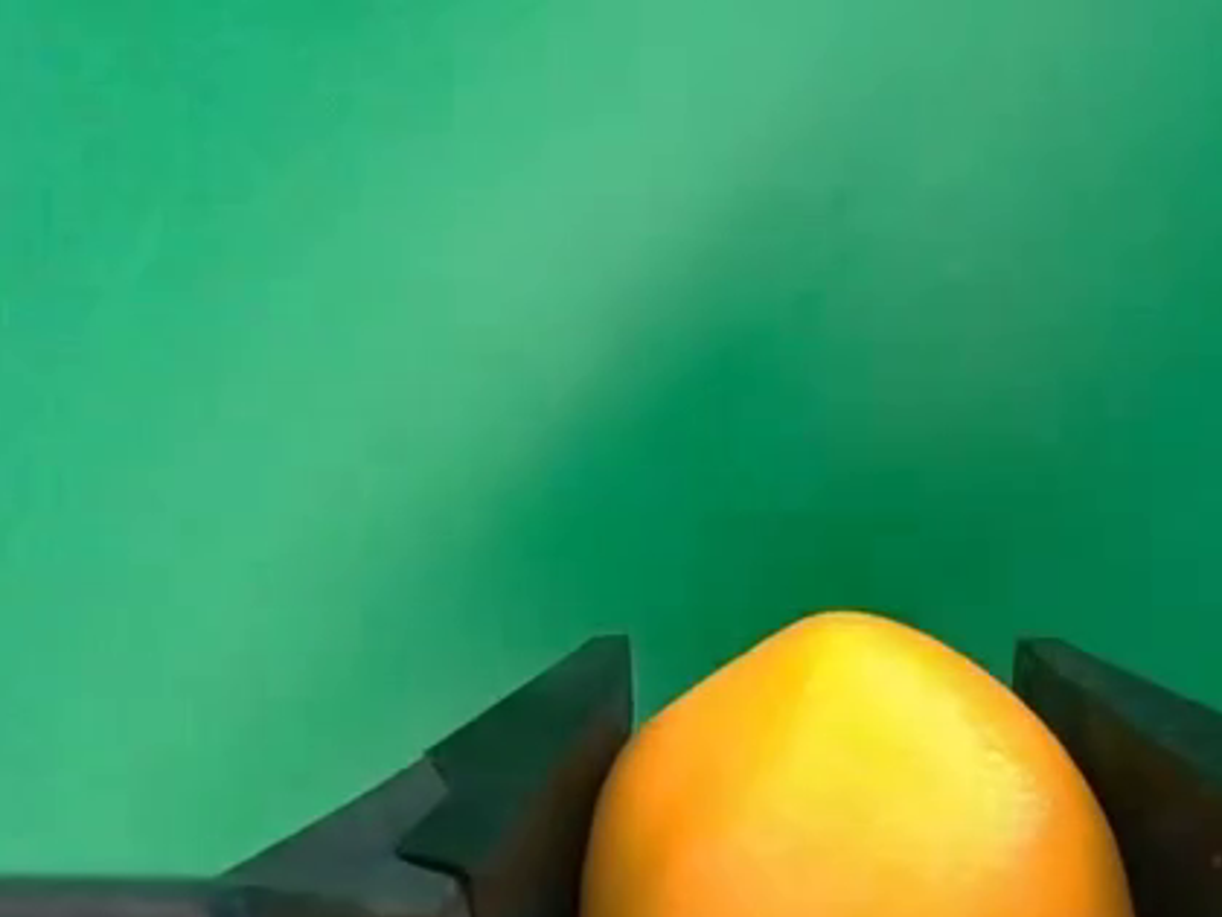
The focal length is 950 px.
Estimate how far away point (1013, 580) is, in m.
0.15
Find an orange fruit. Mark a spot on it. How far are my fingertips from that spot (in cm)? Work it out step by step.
Where the fingertips would meet: pixel (828, 699), depth ≈ 11.0 cm
Orange fruit: pixel (859, 886), depth ≈ 6.8 cm
Ahead = object depth − fingertip depth = 6.8 − 11.0 = -4.2 cm
Right of the fingertips ≈ -0.2 cm
Down from the fingertips ≈ 0.6 cm
Total distance = √(ahead² + right² + down²) = √((-4.2)² + (-0.2)² + 0.6²) = 4.2 cm
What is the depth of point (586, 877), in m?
0.08
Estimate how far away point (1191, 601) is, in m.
0.16
